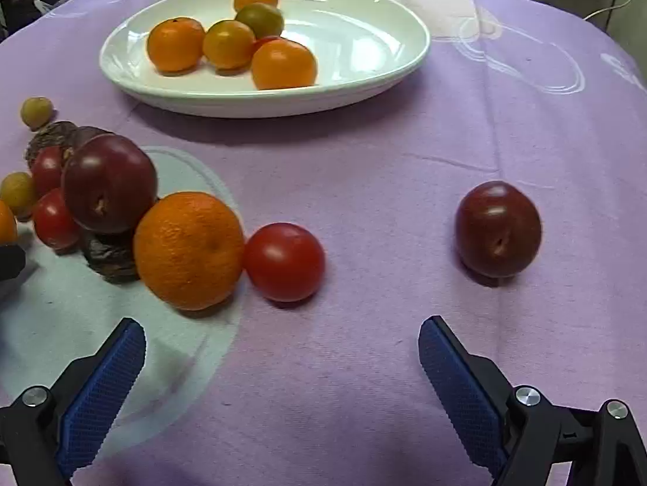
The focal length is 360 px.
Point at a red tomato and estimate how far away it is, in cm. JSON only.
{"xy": [282, 260], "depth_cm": 12.7}
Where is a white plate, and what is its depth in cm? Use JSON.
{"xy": [367, 41], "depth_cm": 27.4}
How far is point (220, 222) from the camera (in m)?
0.129
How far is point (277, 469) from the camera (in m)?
0.101
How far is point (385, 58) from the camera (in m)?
0.251
